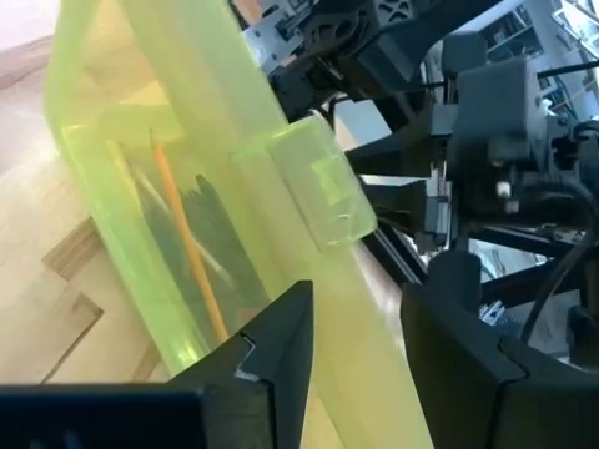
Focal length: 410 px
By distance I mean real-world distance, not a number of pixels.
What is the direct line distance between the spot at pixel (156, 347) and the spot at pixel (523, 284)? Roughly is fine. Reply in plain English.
It comes to 44 centimetres.
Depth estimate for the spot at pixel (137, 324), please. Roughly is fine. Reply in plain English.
It's 24 centimetres away.
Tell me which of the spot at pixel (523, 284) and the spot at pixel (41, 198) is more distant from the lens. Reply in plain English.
The spot at pixel (523, 284), it's more distant.
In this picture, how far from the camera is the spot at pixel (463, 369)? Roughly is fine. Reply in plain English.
Approximately 7 centimetres.
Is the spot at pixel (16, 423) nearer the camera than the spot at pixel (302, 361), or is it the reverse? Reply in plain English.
It's the spot at pixel (16, 423).
